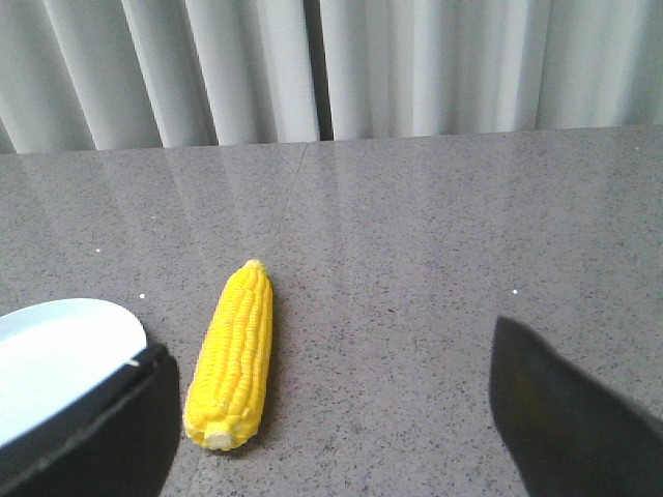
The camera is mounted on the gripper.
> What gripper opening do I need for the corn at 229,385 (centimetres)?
4.8cm
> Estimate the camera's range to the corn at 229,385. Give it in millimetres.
322mm
